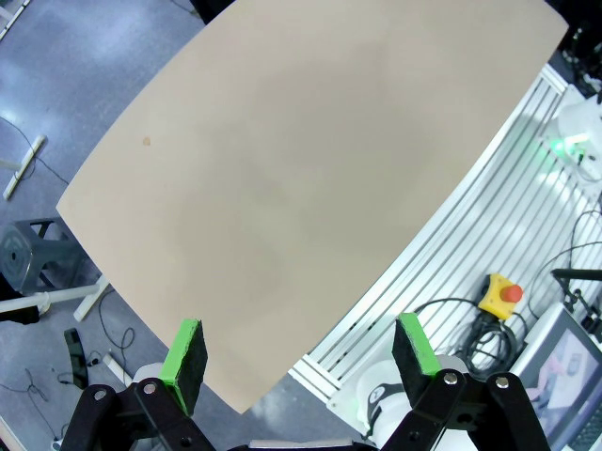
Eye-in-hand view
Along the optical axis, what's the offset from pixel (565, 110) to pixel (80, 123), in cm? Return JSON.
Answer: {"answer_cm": 95.1}
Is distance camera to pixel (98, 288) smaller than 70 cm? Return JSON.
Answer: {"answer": false}
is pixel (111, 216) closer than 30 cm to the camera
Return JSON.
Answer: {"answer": false}
